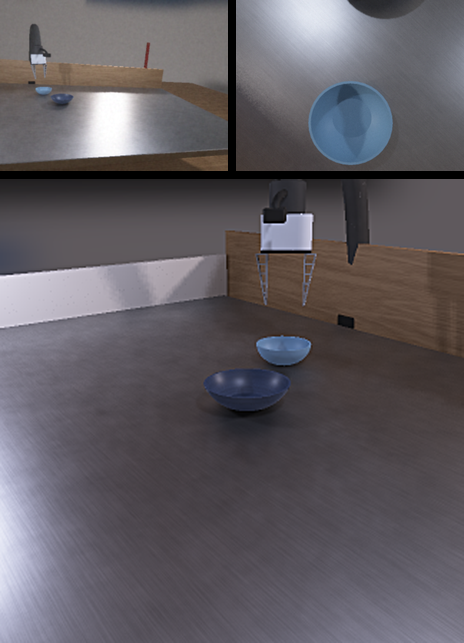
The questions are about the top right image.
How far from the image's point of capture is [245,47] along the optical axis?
0.272 metres

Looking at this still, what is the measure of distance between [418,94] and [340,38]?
14.0cm

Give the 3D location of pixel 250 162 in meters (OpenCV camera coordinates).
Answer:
(-0.148, 0.116, 0.272)

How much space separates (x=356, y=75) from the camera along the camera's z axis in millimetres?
260

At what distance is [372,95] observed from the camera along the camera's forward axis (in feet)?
0.787

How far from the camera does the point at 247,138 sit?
27.2cm

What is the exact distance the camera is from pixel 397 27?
0.255 meters

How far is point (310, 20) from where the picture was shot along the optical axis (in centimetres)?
26.4

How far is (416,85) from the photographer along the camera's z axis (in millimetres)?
254

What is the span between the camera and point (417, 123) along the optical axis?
254 millimetres

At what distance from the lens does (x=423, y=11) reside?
0.829ft

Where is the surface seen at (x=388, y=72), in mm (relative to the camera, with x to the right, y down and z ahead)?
(56, -19, 257)

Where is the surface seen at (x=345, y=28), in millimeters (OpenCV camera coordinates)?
(-6, -83, 261)
